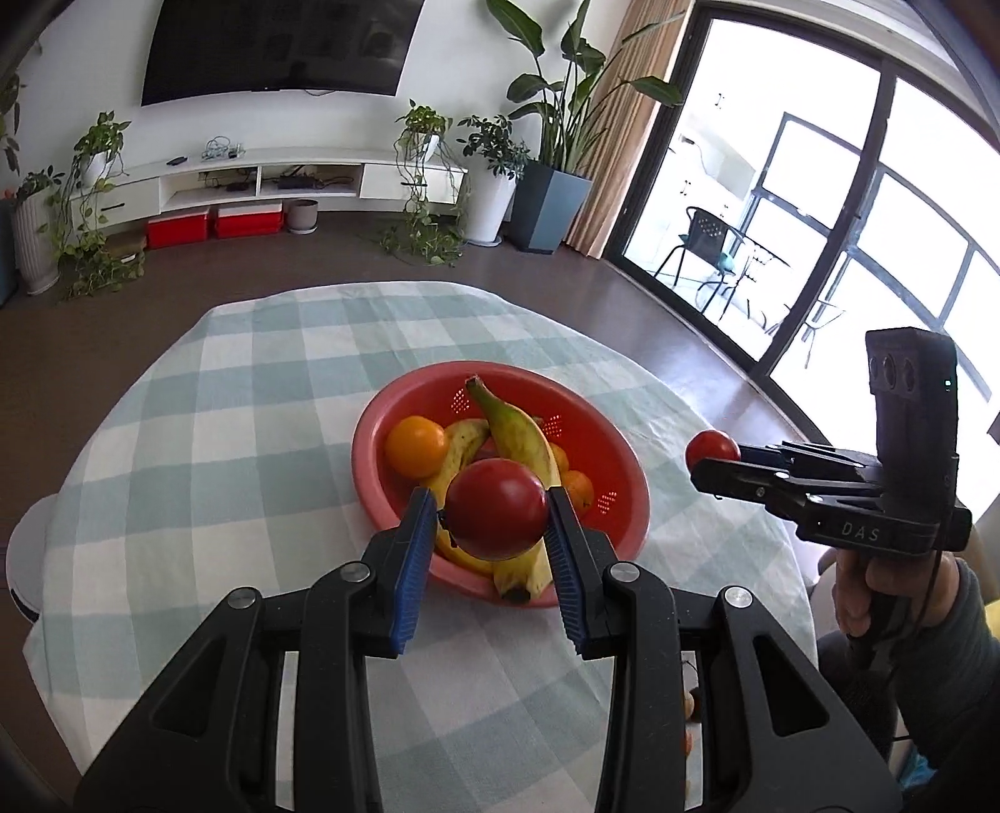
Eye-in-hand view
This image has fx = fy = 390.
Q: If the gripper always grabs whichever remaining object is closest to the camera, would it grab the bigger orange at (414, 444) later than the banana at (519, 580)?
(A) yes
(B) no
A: A
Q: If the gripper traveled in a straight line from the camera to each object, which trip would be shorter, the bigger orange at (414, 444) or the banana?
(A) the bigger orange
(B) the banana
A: B
